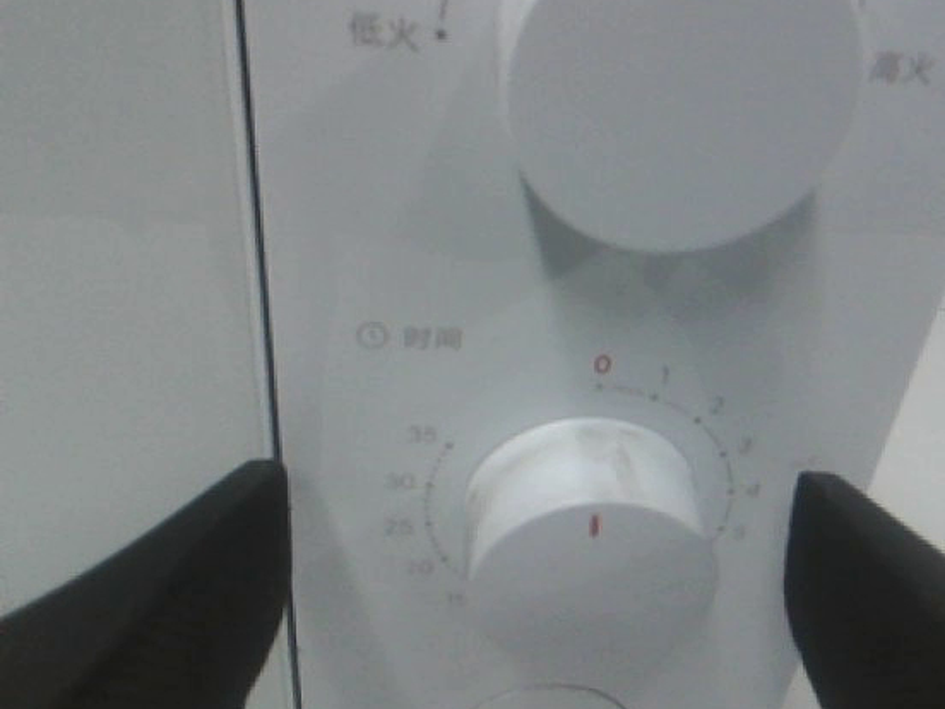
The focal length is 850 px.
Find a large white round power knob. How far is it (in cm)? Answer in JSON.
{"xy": [685, 77], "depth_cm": 8.4}
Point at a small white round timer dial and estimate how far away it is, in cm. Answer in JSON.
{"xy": [591, 523], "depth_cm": 11.4}
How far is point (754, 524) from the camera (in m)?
0.139
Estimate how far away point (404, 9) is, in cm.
9.4
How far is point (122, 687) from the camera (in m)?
0.067
